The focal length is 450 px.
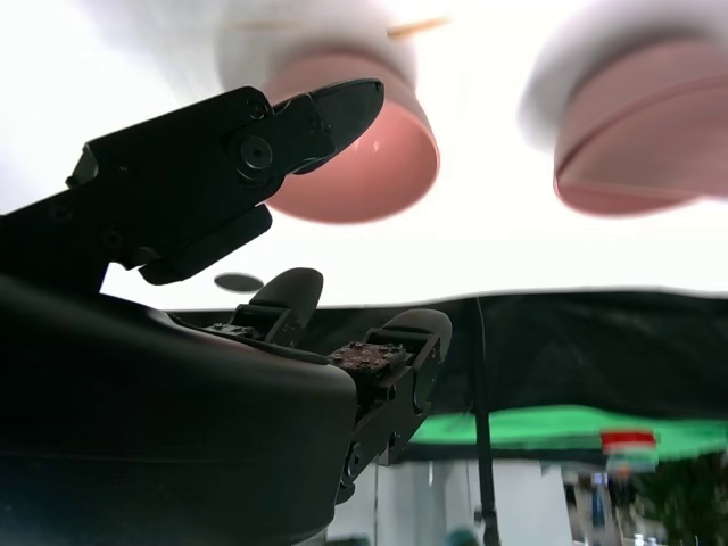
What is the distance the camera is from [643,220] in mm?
372

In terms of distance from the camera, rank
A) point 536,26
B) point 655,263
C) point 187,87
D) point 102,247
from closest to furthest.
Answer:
point 102,247 → point 536,26 → point 187,87 → point 655,263

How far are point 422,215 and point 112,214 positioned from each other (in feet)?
1.03

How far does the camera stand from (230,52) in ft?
0.80

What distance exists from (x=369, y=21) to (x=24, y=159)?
0.877ft

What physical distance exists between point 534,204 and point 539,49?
0.459ft

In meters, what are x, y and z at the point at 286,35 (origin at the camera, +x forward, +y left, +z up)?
(0.234, 0.042, 0.126)

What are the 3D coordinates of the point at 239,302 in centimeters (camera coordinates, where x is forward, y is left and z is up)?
(52.3, 14.8, -3.0)

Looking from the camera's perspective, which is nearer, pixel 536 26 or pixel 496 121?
pixel 536 26

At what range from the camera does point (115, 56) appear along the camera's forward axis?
24.6 cm

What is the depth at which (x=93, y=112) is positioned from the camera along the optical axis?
0.28 meters

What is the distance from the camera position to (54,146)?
0.30 meters

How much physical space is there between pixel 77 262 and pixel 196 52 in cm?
21.9

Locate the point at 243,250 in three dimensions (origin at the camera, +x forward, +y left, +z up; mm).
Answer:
(424, 116, 24)

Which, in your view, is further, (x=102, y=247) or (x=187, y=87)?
(x=187, y=87)

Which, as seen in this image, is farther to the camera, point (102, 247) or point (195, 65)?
point (195, 65)

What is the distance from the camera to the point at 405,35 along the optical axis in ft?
0.76

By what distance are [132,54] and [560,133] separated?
0.25 m

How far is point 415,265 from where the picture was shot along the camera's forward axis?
0.45m

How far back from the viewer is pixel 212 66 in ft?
0.82

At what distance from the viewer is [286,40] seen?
23.6cm

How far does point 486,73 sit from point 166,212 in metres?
0.23

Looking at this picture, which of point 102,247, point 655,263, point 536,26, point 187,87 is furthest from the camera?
point 655,263
